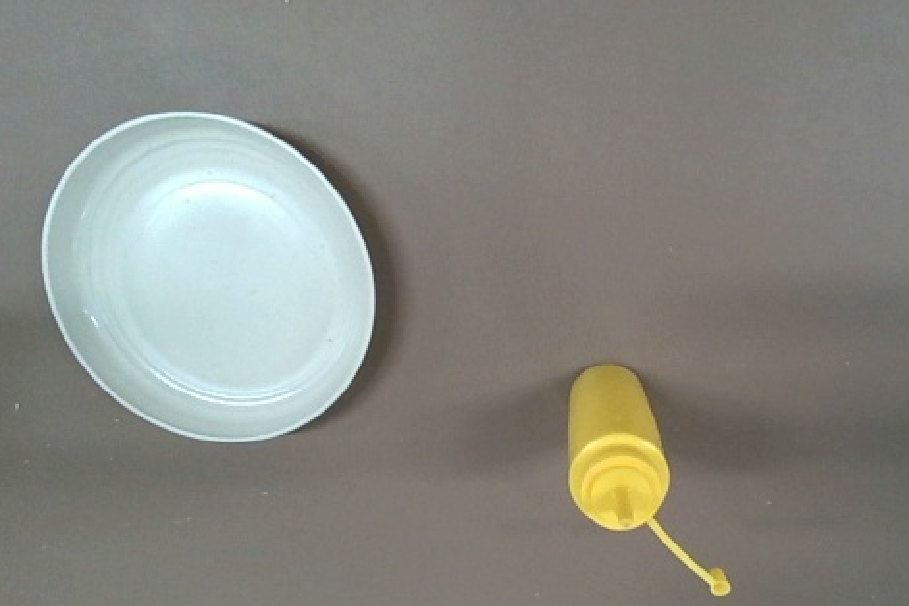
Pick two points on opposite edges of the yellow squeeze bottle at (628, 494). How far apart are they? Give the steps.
True size ~ 4.3 cm
Edges: (586, 513), (669, 476)
Size in the image = sqrt((669 - 586)**2 + (513 - 476)**2) = 91 px
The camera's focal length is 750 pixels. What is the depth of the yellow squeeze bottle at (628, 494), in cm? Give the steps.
Distance from the camera = focal length * true size / size in the image = 750 * 4.3 / 91 = 35.4 cm
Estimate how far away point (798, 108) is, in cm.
42.8
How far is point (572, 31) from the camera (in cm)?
41.9
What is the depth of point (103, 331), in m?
0.463
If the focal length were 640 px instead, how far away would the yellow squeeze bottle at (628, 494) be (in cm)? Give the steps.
Distance from the camera = focal length * true size / size in the image = 640 * 4.3 / 91 = 30.2 cm
